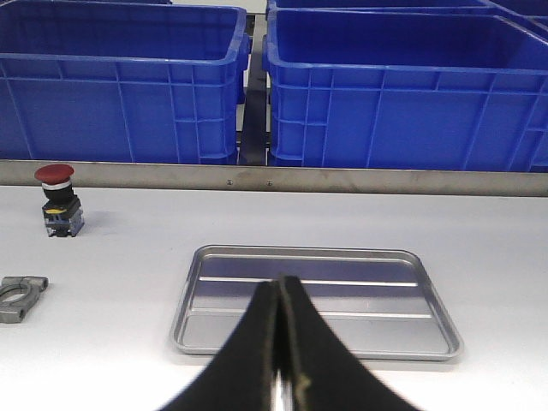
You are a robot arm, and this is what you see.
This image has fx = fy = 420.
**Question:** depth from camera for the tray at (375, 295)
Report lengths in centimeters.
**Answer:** That's 40.2 cm.

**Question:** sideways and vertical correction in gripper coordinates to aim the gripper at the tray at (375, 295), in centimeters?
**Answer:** Move 9.4 cm to the right and 15.9 cm down.

